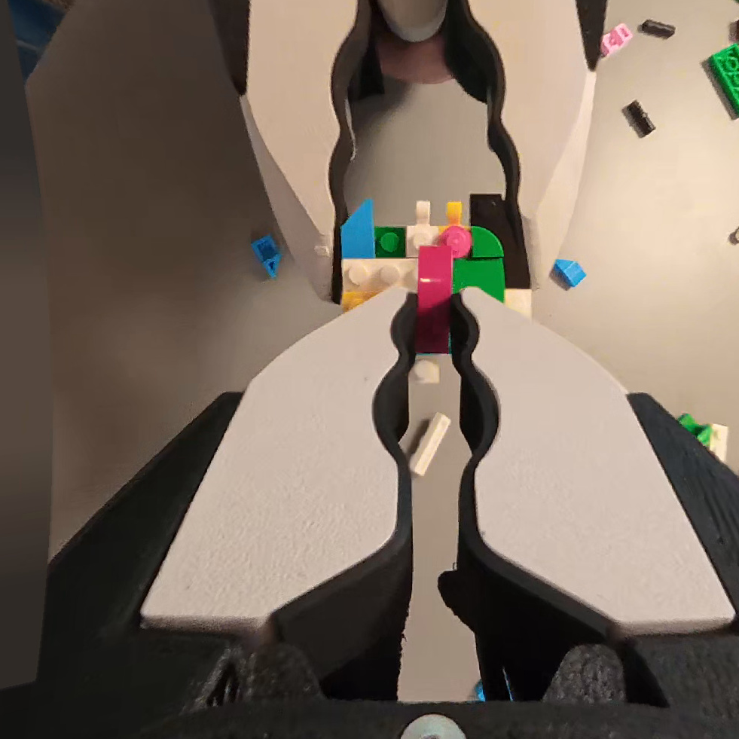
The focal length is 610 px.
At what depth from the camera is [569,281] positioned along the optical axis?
246 mm

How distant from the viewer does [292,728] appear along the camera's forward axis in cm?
5.4

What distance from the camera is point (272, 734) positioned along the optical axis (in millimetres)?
53

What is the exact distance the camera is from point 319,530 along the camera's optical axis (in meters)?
0.07

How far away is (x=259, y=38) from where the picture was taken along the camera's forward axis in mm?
148

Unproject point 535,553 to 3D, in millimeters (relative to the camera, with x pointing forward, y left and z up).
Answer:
(69, -19, -21)

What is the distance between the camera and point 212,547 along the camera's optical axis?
0.242ft

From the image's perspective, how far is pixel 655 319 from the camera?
254mm

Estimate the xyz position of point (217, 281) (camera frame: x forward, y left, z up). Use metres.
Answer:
(0.233, 0.055, 0.034)

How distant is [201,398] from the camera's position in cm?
23.0

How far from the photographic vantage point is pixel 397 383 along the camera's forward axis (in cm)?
9.9

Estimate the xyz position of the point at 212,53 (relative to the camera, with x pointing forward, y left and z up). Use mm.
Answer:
(236, 60, 124)
